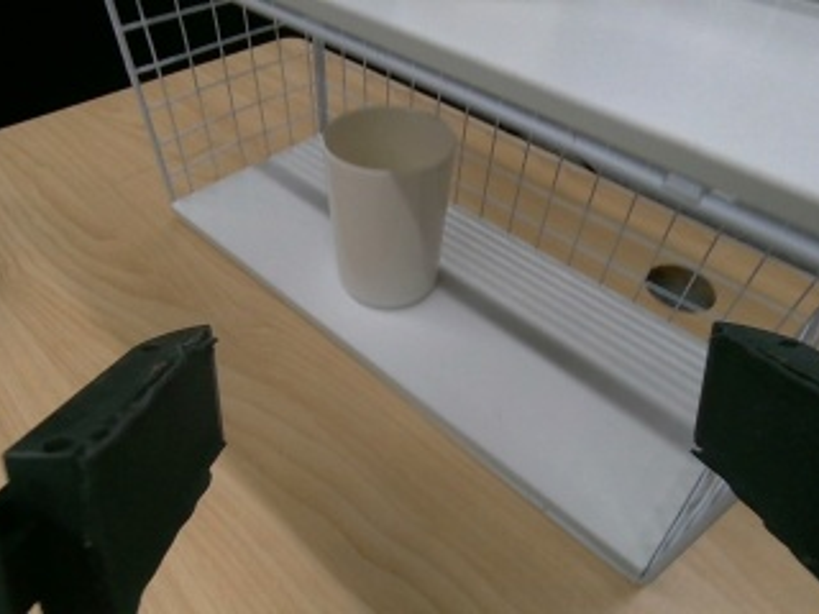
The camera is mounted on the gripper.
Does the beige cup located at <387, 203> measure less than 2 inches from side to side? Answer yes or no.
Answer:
no
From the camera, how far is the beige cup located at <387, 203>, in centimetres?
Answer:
The beige cup located at <387, 203> has a depth from the camera of 28.7 centimetres.
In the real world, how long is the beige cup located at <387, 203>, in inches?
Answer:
The estimated length of the beige cup located at <387, 203> is 4.7 inches.
